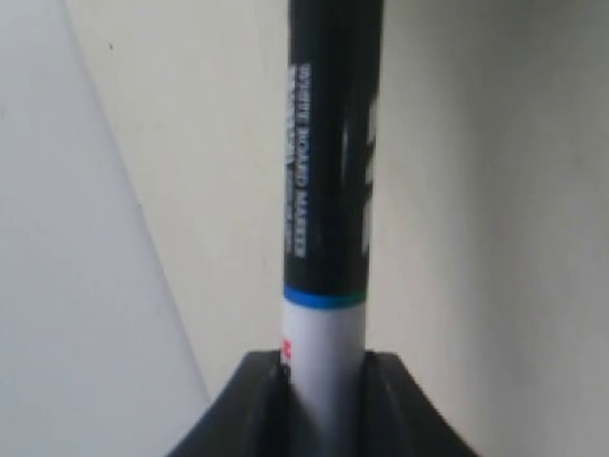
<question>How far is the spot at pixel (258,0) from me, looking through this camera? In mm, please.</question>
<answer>156 mm</answer>
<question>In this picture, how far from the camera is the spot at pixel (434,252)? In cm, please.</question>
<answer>14 cm</answer>
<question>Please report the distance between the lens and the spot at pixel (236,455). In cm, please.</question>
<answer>8 cm</answer>
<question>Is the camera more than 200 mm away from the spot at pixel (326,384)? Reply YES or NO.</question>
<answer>NO</answer>
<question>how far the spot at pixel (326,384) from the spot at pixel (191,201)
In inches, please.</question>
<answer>5 in</answer>
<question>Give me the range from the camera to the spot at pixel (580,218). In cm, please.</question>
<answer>11 cm</answer>
